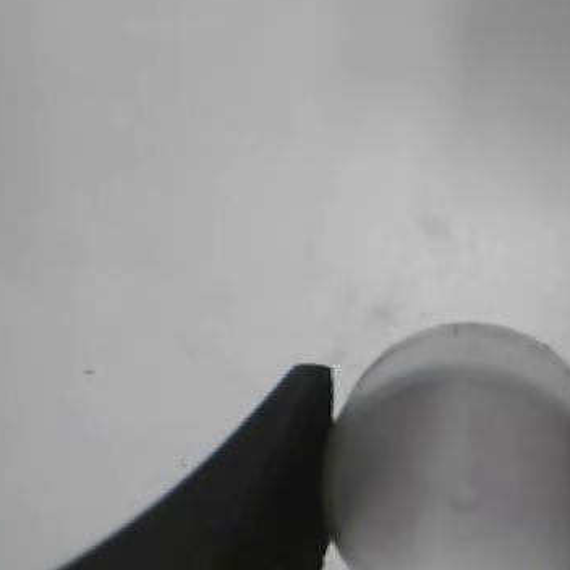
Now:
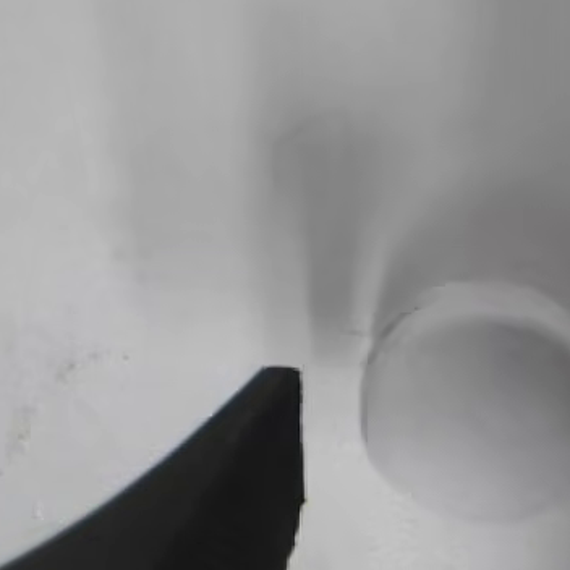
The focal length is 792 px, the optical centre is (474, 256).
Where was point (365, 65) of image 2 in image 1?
out of view
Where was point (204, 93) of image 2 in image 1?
[537, 201]
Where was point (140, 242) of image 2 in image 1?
[472, 276]
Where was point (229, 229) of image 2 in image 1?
[528, 277]
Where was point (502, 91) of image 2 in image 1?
out of view
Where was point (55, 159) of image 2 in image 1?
[437, 222]
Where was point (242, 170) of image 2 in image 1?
[546, 247]
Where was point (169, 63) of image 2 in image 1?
[521, 182]
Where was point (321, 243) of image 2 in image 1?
out of view
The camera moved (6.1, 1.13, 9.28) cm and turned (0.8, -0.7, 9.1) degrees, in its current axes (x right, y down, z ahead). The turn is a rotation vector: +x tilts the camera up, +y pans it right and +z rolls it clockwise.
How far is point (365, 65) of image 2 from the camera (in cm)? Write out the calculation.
Match in image 1: out of view, so can't triangulate
Depth by eye: about 12.4 cm
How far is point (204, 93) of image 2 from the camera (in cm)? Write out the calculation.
Match in image 1: (537, 201)
Lens distortion: small
With the camera's turn undone = (537, 201) rotated by (-0.8, 0.7, -9.1) degrees = (538, 202)
Shift in x = 538 - 204 = 334 px
Pixels from centre = 538 - 474 = 64 px
Depth = (focal length * move right - pixels from centre * move ahead) / shift = (792 * 6.1 - 64 * 9.28) / 334 = (4831.2 - 593.92) / 334 = 4237.28 / 334 = 12.7 cm
